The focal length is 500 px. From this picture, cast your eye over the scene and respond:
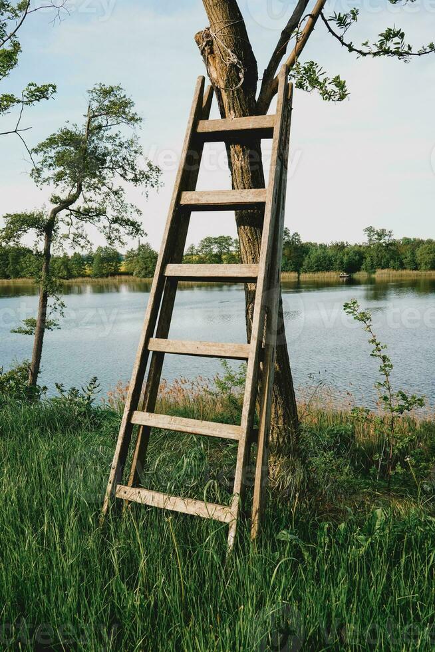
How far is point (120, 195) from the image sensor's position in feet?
34.0

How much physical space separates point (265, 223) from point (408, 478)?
3449mm

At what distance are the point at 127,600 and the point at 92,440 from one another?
2.43m

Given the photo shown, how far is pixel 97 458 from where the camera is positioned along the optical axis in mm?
4023

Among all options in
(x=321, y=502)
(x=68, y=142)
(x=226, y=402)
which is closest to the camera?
(x=321, y=502)

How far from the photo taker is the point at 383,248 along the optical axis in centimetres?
7612

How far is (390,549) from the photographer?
9.23 feet

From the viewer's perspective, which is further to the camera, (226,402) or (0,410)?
(226,402)

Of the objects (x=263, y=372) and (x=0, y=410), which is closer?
(x=263, y=372)

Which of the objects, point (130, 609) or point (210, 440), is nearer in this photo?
point (130, 609)

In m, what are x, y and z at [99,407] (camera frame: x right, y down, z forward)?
(-1.50, 1.03, 6.39)

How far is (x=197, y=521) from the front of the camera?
2.88m

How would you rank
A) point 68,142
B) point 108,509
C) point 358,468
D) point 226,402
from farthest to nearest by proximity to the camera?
point 68,142 > point 226,402 > point 358,468 > point 108,509

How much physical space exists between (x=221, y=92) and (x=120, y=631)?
3783 millimetres

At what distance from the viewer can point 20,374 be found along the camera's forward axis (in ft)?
28.7

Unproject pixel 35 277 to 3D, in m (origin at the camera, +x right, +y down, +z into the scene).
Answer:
(-3.43, -0.92, 9.48)

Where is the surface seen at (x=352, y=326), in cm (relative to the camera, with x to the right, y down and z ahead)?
(689, 2, 2561)

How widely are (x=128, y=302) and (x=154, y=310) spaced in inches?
1525

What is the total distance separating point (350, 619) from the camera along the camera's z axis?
221 centimetres

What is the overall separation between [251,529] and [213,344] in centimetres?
111

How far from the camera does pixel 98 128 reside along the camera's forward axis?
10.3 meters

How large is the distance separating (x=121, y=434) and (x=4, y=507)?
0.81m

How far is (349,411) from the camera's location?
819 cm
